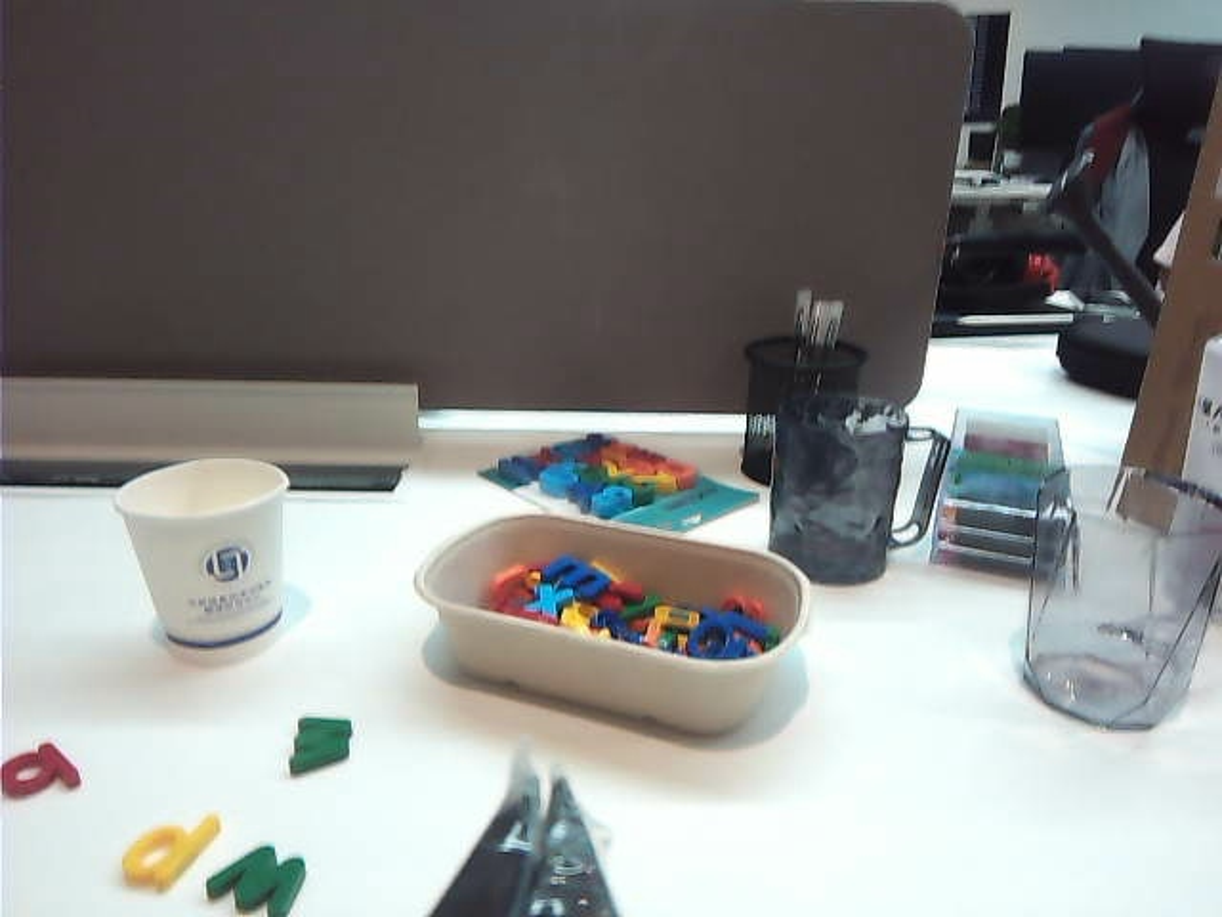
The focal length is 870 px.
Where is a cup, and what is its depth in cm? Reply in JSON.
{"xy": [207, 556], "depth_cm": 40.1}
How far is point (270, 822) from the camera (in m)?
0.334
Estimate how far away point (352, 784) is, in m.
0.354
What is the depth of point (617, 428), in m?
0.766
